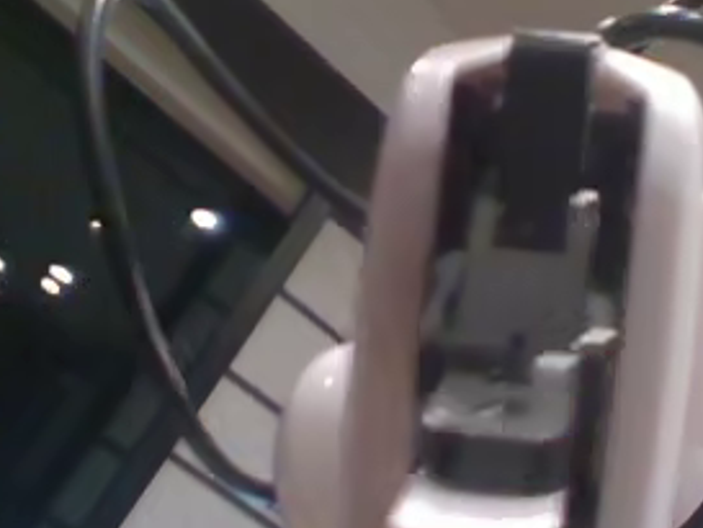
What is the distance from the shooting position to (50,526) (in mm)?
2806

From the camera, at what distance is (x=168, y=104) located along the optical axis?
307.6cm

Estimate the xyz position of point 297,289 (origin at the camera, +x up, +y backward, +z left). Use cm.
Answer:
(-4.9, -302.2, 10.3)

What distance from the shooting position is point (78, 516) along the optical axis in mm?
2755

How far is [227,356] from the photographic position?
2.96m

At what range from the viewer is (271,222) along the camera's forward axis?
3.22 metres

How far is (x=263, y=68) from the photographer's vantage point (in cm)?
281.3

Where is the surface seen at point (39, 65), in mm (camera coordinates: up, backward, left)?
(371, -3086, 583)

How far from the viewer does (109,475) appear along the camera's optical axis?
277.1cm

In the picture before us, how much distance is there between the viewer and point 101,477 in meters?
2.78

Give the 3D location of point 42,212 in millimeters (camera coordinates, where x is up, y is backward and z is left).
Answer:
(94, -3038, 575)

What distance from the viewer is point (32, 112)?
10.040ft
